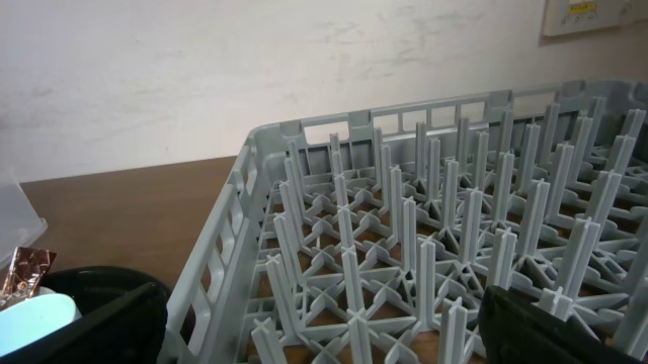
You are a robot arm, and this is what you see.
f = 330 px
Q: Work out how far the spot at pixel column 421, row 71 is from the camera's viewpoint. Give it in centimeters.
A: 56cm
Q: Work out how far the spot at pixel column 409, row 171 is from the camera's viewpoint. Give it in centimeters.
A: 47cm
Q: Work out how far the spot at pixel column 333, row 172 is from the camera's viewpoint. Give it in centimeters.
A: 43cm
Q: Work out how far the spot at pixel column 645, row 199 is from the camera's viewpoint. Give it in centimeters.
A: 35cm
